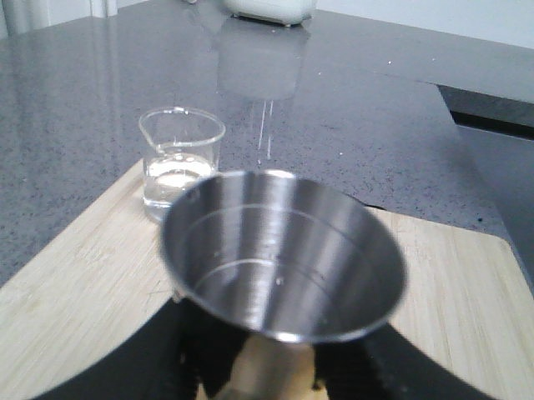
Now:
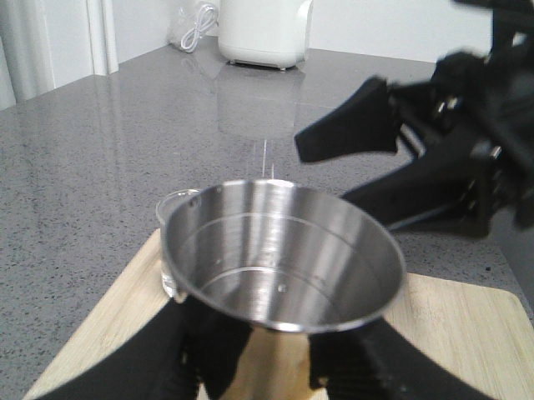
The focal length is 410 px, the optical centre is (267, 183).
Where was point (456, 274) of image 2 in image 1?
[448, 222]
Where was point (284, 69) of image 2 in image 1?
[289, 26]
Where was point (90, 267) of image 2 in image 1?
[72, 189]
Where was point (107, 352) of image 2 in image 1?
[81, 262]
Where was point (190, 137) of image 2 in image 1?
[186, 80]
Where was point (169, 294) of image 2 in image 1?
[150, 215]
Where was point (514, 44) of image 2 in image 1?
out of view
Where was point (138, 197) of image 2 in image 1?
[127, 131]
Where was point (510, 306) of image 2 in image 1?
[499, 251]
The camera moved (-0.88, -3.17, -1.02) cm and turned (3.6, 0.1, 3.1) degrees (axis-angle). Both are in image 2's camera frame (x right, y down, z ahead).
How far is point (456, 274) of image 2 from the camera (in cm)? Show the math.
Same point in image 1: (448, 222)
Lens distortion: small
Without the rotation = (448, 222) rotated by (-3.6, -0.1, -3.1) degrees = (451, 238)
Disparity in y = 238 - 274 = -36 px
Pixels from centre = 238 - 183 = 55 px
Depth = (focal length × move down - pixels from centre × move ahead) / disparity = (410 × (-3.17) - 55 × (-1.02)) / (-36) = (-1299.7 - (-56.1)) / (-36) = -1243.6 / (-36) = 34.5 cm
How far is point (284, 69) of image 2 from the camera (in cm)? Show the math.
Same point in image 1: (289, 26)
Lens distortion: small
Without the rotation = (289, 26) rotated by (-3.6, -0.1, -3.1) degrees = (280, 54)
Disparity in y = 54 - 69 = -15 px
Pixels from centre = 54 - 183 = -129 px
Depth = (focal length × move down - pixels from centre × move ahead) / disparity = (410 × (-3.17) - (-129) × (-1.02)) / (-15) = (-1299.7 - 131.58) / (-15) = -1431.28 / (-15) = 95.4 cm
